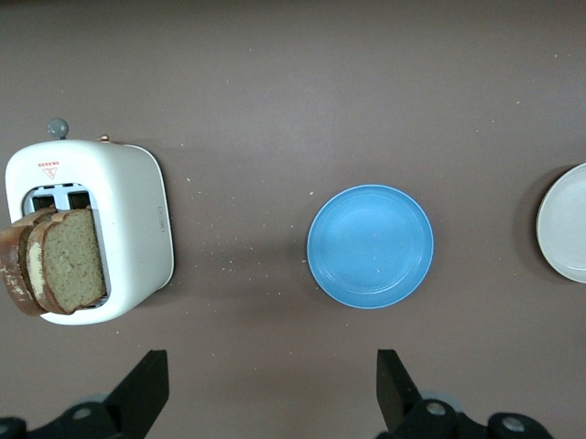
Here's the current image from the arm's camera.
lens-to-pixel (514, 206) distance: 57 cm
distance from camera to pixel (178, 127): 55 cm
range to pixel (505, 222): 57 cm
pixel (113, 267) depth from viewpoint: 42 cm
